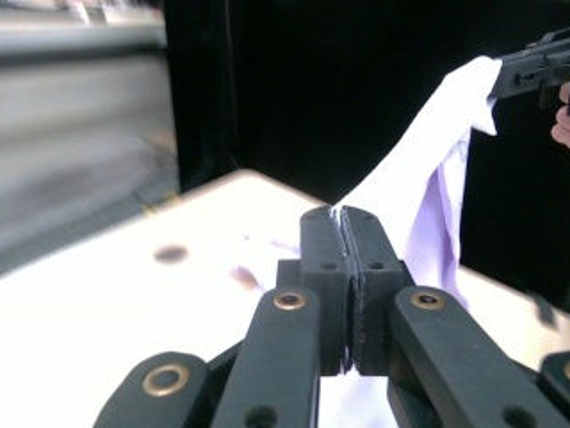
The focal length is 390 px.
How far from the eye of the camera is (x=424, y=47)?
102.1 cm

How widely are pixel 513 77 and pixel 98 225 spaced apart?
5.281ft

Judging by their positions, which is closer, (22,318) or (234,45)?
(22,318)

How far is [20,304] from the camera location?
41.2cm

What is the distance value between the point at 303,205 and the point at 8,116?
1181 millimetres

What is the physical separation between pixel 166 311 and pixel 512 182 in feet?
3.121

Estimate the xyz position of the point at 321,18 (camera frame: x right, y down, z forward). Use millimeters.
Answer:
(113, -597, 1176)

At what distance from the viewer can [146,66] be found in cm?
166.1

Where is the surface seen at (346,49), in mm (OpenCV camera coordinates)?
(186, -497, 1157)

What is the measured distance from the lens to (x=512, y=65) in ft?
0.860

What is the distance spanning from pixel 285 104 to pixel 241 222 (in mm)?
871

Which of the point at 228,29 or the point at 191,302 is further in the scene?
the point at 228,29

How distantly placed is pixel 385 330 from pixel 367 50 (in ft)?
3.865

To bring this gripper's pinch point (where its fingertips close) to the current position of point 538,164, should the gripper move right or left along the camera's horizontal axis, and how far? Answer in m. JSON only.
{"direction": "right", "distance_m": 0.631}

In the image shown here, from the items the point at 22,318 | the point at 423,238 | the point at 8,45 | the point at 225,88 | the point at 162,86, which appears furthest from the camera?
the point at 162,86

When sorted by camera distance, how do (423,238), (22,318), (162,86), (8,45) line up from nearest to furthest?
(423,238)
(22,318)
(8,45)
(162,86)

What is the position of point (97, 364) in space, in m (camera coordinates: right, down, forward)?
(-0.173, 0.139, 0.362)

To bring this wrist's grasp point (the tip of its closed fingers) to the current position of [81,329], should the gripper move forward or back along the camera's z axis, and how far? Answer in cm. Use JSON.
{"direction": "forward", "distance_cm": 28.0}

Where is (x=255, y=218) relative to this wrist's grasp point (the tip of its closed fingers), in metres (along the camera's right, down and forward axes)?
(-0.058, -0.001, 0.482)

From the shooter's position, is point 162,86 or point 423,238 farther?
point 162,86

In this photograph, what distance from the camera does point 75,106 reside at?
1469 mm

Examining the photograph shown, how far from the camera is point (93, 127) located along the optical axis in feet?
5.141

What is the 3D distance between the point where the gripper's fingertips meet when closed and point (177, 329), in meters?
0.338

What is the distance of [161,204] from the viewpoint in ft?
5.815

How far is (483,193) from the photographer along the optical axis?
1.052 m

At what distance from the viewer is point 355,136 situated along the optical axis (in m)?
1.217

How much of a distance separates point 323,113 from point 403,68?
29.8 cm
